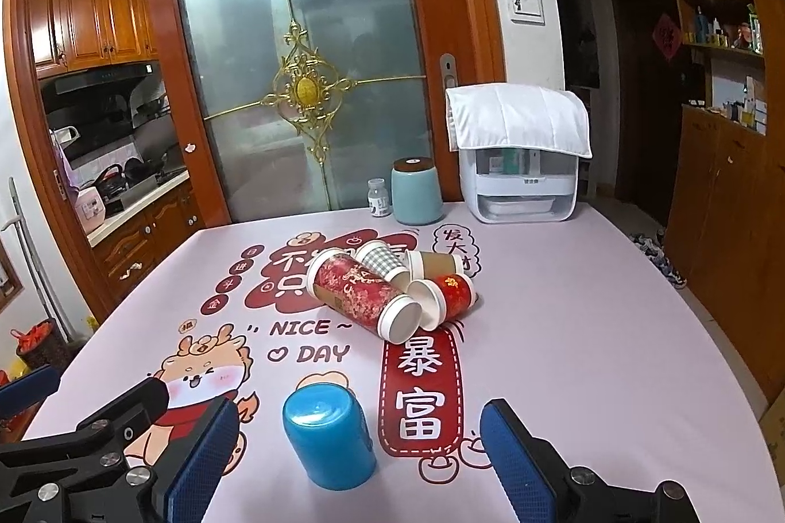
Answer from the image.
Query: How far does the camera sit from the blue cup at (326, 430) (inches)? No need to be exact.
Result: 10 inches, roughly.
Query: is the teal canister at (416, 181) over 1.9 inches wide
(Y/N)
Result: Y
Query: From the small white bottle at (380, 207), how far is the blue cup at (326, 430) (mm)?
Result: They're about 657 millimetres apart.
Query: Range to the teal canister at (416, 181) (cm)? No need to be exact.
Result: Maybe 70 centimetres.
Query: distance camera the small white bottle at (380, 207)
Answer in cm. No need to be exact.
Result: It's about 82 centimetres away.
